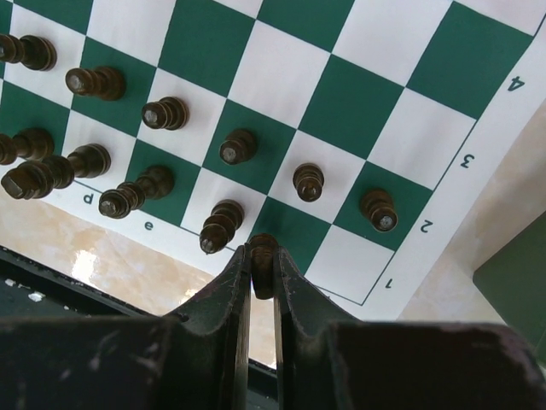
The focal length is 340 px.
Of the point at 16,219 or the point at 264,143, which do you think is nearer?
the point at 264,143

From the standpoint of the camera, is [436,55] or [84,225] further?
[84,225]

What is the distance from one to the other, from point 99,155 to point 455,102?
6.89 inches

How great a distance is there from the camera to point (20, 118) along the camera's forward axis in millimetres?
176

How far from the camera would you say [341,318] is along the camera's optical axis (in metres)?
0.07

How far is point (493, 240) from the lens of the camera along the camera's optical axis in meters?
0.17

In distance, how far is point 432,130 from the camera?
6.14 inches

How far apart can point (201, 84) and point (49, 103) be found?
0.08 metres

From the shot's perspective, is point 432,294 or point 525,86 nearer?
point 525,86

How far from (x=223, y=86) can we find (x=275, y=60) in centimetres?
2.8

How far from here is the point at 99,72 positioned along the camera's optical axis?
15.1 centimetres

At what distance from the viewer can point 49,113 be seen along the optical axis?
0.17m

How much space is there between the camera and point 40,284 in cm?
21.2

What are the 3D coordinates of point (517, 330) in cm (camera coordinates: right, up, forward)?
(10.0, -5.0, 13.5)

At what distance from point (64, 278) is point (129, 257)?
5.1 centimetres

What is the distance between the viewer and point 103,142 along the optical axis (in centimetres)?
17.5

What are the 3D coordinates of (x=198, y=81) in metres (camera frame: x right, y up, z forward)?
(-0.036, 0.061, 0.160)

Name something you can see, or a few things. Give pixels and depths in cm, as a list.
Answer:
- dark chessman [262, 249]: 14.6 cm
- board [357, 103]: 15.6 cm
